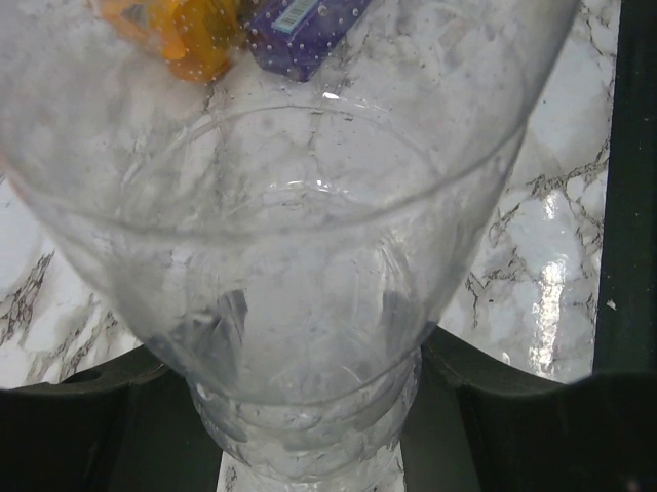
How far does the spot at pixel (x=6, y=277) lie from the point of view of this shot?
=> ~31.3 centimeters
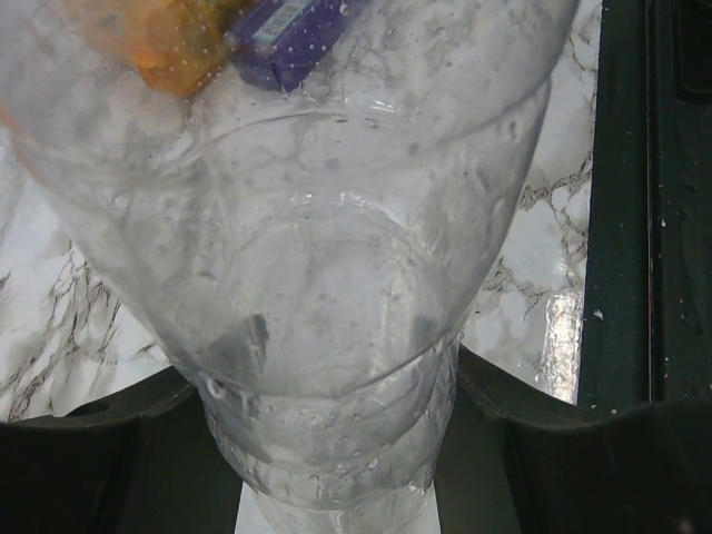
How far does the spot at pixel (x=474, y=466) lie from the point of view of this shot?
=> ~7.6 centimeters
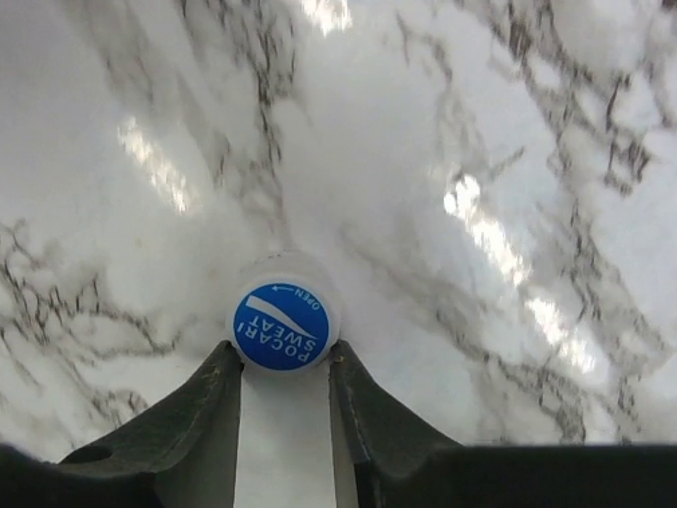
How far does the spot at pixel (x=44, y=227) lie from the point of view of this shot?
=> ~14.0 centimeters
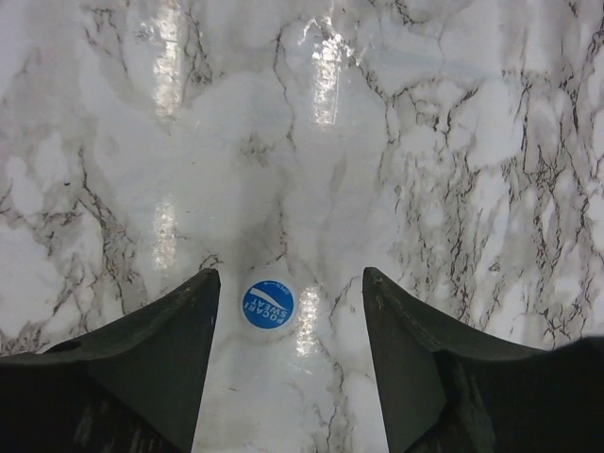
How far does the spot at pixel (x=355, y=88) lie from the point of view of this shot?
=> ~17.6 centimeters
